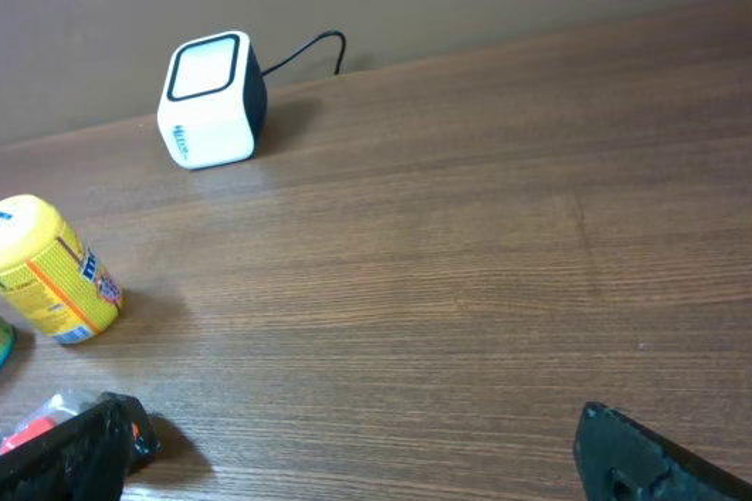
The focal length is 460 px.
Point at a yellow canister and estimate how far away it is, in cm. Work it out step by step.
Position in the image: (20, 247)
Opposite edges: (12, 304), (73, 229)
Size in the image = √((73 − 12)² + (304 − 229)²) = 97 px
Physical size ≈ 5.8 cm
Depth = focal length × physical size ÷ size in the image = 460 × 5.8 ÷ 97 = 27.5 cm
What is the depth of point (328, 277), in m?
0.303
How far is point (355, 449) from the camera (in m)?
0.215
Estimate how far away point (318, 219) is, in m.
0.354
